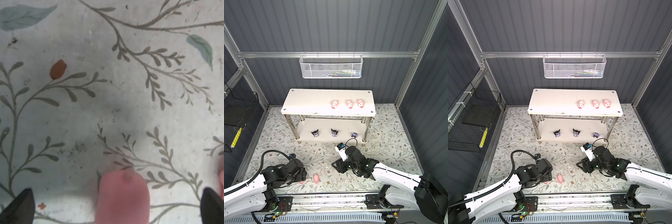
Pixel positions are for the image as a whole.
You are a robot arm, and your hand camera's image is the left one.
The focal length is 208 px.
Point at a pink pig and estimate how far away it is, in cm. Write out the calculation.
Position in the image: (123, 213)
Opposite edges: (94, 218), (149, 208)
Span in the image = √((149 - 94)² + (218 - 208)²) = 56 px
True span ≈ 3.1 cm
Depth = focal length × true span / span in the image = 208 × 3.1 / 56 = 11.5 cm
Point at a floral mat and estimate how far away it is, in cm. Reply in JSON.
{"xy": [109, 25], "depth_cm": 12.4}
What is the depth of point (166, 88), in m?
0.134
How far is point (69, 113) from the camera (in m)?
0.123
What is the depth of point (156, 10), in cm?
12.9
